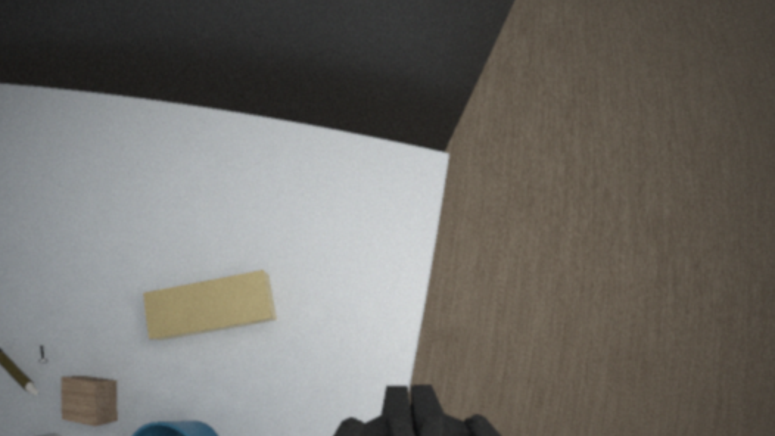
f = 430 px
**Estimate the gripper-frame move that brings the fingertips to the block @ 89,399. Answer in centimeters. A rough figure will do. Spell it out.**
left: thirty-one centimetres, then down: eleven centimetres, then forward: seventeen centimetres

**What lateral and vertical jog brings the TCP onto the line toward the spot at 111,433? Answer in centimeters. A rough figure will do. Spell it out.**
left: thirty-one centimetres, then down: seventeen centimetres

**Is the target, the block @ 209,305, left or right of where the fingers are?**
left

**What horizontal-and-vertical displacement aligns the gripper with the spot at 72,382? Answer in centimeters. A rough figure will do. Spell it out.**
left: thirty-three centimetres, then down: ten centimetres

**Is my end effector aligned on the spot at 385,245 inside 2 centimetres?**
no

